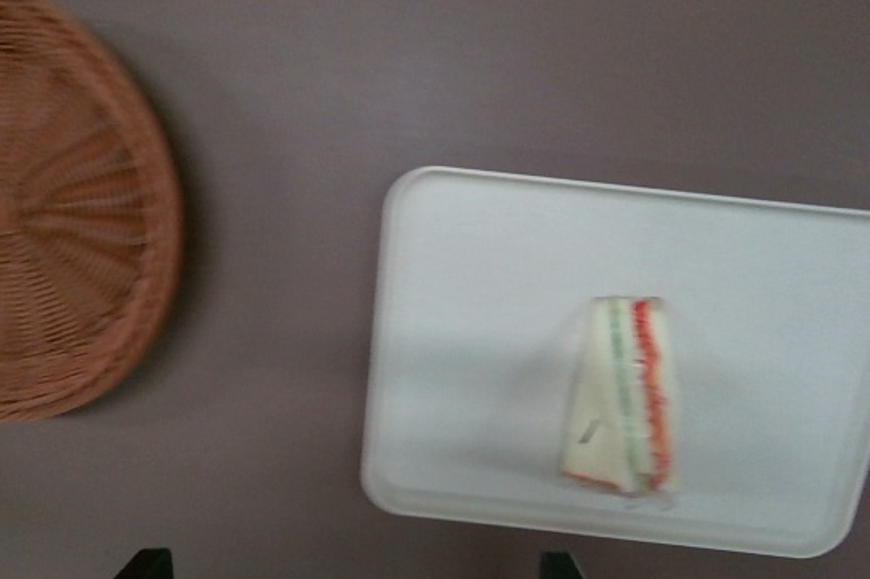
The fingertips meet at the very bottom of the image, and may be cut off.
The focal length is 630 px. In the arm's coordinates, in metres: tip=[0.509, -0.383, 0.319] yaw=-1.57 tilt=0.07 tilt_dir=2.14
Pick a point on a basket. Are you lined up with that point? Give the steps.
Basket: pixel (36, 204)
Going straight down, the gripper lands at: (415, 342)
Gap right in the picture: about -0.273 m
Gap up in the picture: about 0.106 m
Picture right, in the arm's axes = (cos(yaw), sin(yaw)) = (cos(-1.57), sin(-1.57)) = (0.001, -1.000)
Picture up, in the arm's axes = (-sin(yaw), cos(yaw)) = (1.000, 0.001)
Move = gap right * picture right + gap up * picture up = -0.273 * (0.001, -1.000) + 0.106 * (1.000, 0.001) = (0.106, 0.273) m
Goal = tip + move = (0.509, -0.383) + (0.106, 0.273) = (0.615, -0.110) m
Length of the move = sqrt(0.106^2 + 0.273^2) = 0.293 m
Lined up (within 0.02 m)? 0.293 >= 0.02, so no
